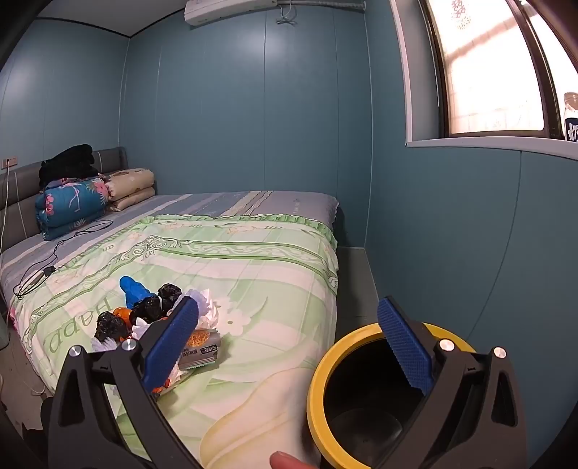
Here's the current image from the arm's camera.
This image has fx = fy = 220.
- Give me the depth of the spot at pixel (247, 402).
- 22.1 centimetres.
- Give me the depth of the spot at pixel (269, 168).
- 176.7 centimetres.
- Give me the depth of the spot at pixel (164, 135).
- 180.6 centimetres.
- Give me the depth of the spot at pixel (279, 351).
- 30.8 centimetres.
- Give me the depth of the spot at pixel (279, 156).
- 171.7 centimetres.
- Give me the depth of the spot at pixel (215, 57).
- 145.7 centimetres.
